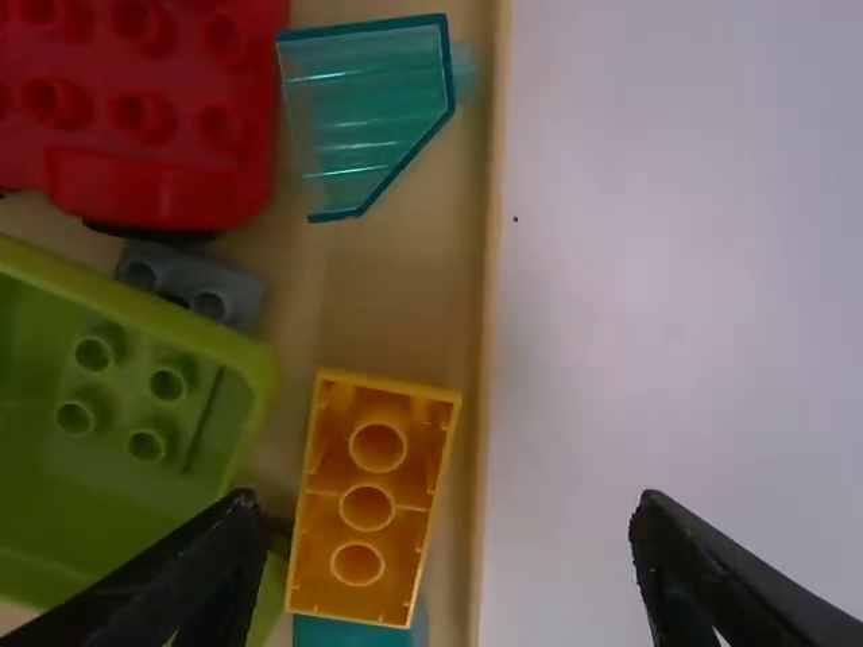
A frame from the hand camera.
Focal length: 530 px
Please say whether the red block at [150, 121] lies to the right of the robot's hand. no
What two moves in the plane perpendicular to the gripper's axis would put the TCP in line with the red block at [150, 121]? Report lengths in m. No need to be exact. left: 0.05 m, then up: 0.06 m
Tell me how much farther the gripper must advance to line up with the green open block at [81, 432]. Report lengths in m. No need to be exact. 0.03 m
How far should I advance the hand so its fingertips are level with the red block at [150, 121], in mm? 31 mm
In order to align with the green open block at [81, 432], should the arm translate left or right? left
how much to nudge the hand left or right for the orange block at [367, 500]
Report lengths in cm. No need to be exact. left: 2 cm
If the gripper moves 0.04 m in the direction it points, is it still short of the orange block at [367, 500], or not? no
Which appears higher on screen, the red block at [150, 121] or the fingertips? the red block at [150, 121]
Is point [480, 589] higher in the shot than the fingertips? no
